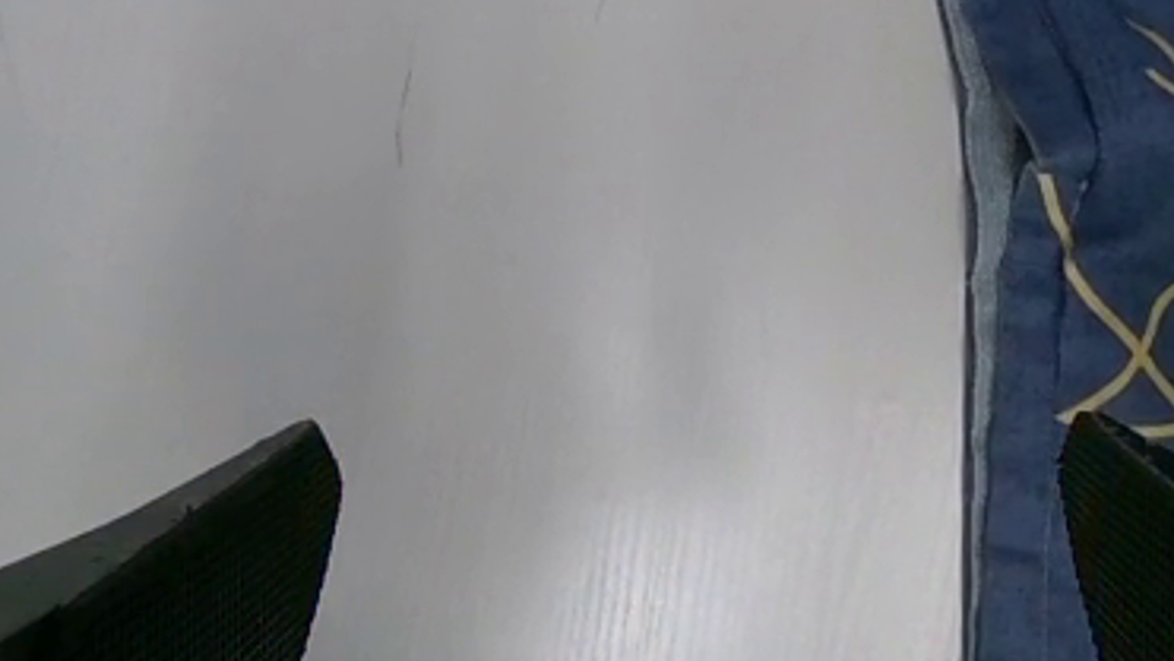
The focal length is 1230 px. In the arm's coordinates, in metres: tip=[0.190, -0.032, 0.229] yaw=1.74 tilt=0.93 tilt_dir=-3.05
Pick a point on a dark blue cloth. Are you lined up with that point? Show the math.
Dark blue cloth: at (1159, 93)
Where the gripper would land, going straight down: (623, 387)
Offset right in the image ≈ 0.164 m
Offset up in the image ≈ 0.090 m
Image right, in the arm's axes = (cos(yaw), sin(yaw)) = (cos(1.74), sin(1.74)) = (-0.168, 0.986)
Image up, in the arm's axes = (-sin(yaw), cos(yaw)) = (-0.986, -0.168)
Move = offset right × image right + offset up × image up = 0.164 × (-0.168, 0.986) + 0.090 × (-0.986, -0.168) = (-0.116, 0.147) m
Target = tip + move = (0.190, -0.032) + (-0.116, 0.147) = (0.074, 0.115) m
Length of the move = √((-0.116)² + 0.147²) = 0.187 m
Lined up (within 0.02 m)? 0.187 ≥ 0.02, so no
